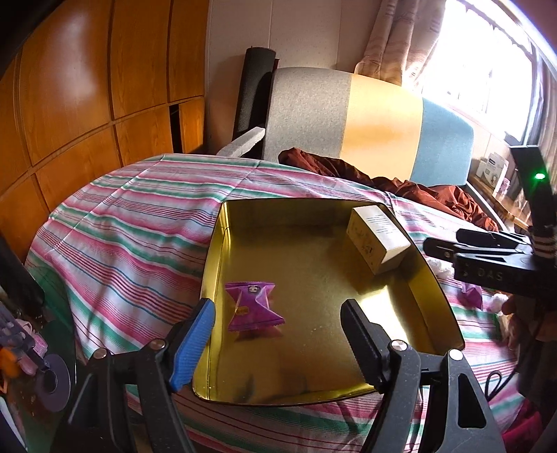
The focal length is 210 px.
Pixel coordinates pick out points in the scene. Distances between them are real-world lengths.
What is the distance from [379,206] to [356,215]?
66 mm

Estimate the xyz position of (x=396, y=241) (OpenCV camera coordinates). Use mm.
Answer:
(165, -3, 264)

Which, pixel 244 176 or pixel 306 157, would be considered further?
pixel 306 157

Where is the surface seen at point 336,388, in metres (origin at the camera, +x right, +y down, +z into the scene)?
(0.060, 0.147, 0.175)

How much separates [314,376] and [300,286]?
0.382 ft

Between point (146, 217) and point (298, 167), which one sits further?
point (298, 167)

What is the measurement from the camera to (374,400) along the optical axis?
15.8cm

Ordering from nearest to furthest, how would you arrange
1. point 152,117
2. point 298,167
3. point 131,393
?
point 131,393, point 298,167, point 152,117

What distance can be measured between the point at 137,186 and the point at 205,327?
20.70 inches

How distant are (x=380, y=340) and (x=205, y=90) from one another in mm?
1525

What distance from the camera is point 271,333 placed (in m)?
0.220

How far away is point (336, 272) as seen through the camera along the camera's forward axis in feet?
0.951

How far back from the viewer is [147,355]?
64mm

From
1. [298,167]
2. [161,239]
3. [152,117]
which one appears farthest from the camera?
[152,117]

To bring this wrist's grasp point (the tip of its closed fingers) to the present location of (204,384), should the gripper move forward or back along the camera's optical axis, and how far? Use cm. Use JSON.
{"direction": "forward", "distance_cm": 2.9}

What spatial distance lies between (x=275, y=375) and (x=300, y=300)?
3.82 inches

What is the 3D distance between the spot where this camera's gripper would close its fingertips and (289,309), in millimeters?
123

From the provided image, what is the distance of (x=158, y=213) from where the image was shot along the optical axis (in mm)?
375

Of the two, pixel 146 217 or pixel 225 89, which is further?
pixel 225 89

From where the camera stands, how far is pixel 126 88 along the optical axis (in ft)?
1.722

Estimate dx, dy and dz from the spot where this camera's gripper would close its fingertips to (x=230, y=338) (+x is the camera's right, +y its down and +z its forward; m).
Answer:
(-0.050, 0.068, 0.082)

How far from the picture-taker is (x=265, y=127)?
3.107ft

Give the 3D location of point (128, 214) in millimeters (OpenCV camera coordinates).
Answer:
(-314, -62, 370)

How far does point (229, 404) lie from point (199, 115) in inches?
55.84

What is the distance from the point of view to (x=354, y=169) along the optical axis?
1.871 feet

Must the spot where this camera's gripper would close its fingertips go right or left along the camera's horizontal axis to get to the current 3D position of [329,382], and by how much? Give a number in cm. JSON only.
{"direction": "right", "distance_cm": 5.3}

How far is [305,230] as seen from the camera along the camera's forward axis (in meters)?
0.352
